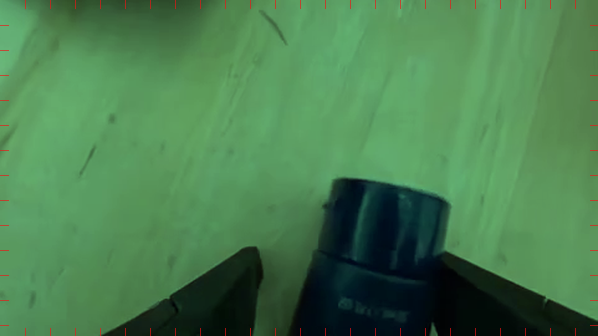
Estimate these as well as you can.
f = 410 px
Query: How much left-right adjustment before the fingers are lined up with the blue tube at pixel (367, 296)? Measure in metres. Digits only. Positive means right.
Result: +0.003
